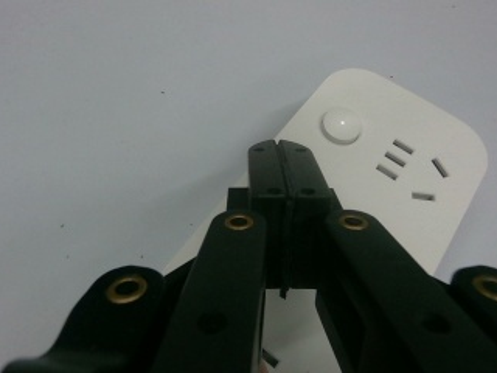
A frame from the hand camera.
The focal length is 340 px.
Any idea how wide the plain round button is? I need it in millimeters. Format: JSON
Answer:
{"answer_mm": 15}
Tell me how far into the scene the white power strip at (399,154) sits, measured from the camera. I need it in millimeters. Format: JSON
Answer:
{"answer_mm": 122}
